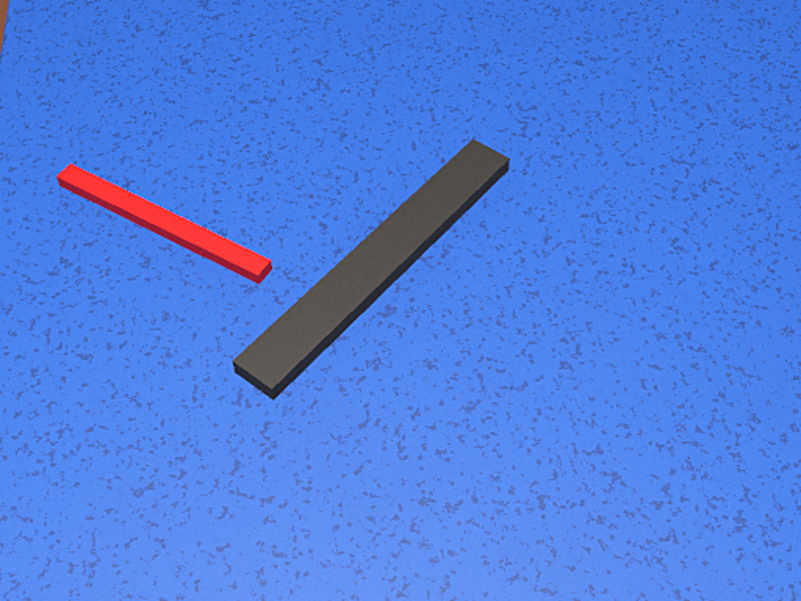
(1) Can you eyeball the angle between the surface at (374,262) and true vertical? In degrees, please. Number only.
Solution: 90
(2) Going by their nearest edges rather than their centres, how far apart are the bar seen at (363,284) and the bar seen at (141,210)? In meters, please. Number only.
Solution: 0.033
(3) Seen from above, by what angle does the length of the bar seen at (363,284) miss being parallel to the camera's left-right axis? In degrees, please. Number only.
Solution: 52
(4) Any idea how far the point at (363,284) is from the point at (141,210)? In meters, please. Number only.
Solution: 0.156
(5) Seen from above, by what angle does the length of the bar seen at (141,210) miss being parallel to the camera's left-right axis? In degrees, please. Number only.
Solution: 31
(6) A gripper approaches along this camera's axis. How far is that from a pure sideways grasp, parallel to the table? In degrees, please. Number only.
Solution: 52
